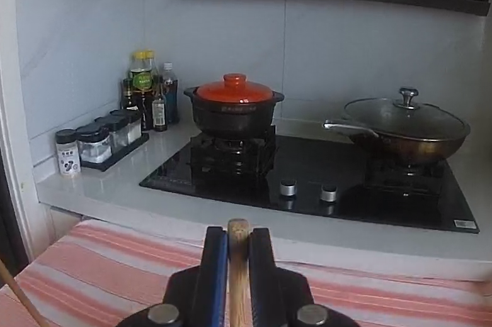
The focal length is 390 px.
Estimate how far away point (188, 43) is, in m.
1.248
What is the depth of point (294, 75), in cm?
118.1
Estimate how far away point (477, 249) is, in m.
0.612
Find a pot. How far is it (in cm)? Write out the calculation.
Position in the image: (233, 110)
Edges: (189, 88), (271, 124)
Size in the image = sqrt((271 - 189)^2 + (124 - 88)^2) = 90 px
Real size: about 22.7 cm
Distance from the camera = focal length * real size / size in the image = 390 * 22.7 / 90 = 98.4 cm
